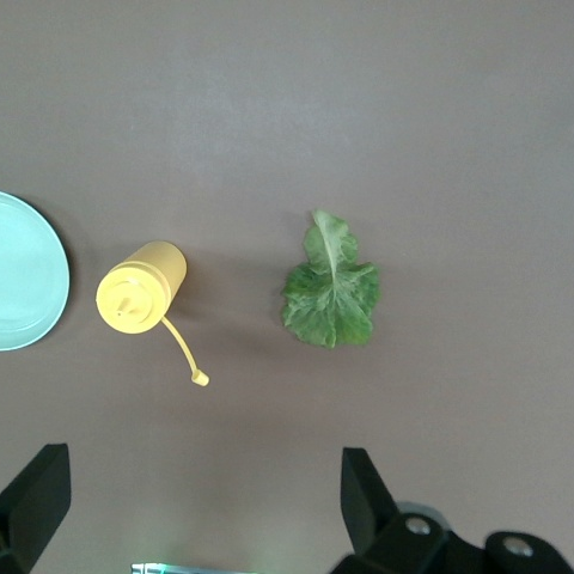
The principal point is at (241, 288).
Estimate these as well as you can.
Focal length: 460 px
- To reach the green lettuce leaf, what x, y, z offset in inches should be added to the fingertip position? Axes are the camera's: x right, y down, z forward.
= (4.5, -2.2, 15.2)
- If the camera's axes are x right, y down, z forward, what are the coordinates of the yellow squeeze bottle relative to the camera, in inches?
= (-3.6, 0.1, 15.8)
